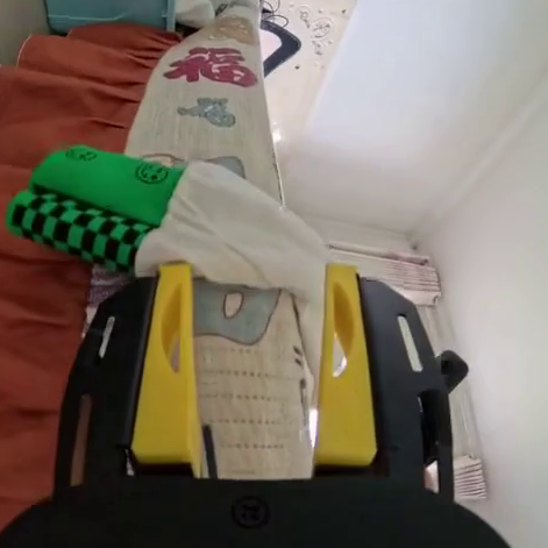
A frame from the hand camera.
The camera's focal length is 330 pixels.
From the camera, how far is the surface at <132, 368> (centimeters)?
7.7 centimeters.
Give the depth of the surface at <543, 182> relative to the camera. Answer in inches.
73.9 inches.
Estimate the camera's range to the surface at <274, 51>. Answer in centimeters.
123.8 centimeters.
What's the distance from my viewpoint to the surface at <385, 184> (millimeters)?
2818 millimeters.
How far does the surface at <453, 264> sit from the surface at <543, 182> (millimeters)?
1171 millimeters.
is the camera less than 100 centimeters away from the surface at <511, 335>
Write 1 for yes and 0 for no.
0
